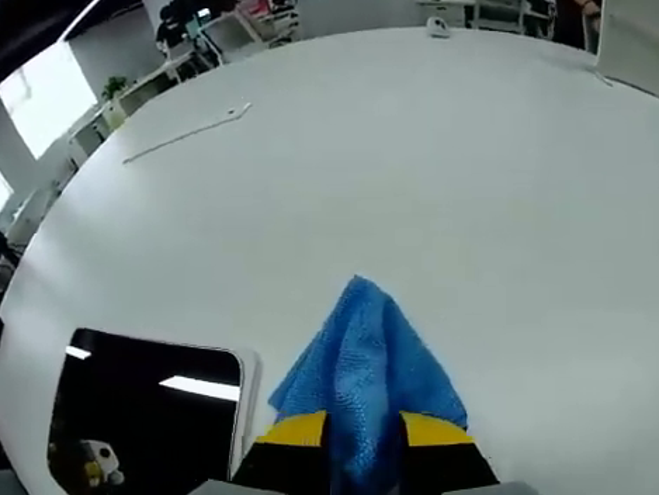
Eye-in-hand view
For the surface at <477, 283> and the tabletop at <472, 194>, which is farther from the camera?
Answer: the tabletop at <472, 194>
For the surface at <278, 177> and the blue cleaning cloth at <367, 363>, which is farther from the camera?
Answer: the surface at <278, 177>
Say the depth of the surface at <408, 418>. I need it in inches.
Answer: ~3.4in
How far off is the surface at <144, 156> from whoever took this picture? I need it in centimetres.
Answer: ~44.3cm
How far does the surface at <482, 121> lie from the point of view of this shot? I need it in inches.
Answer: ~10.3in
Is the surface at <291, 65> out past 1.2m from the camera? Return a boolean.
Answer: false
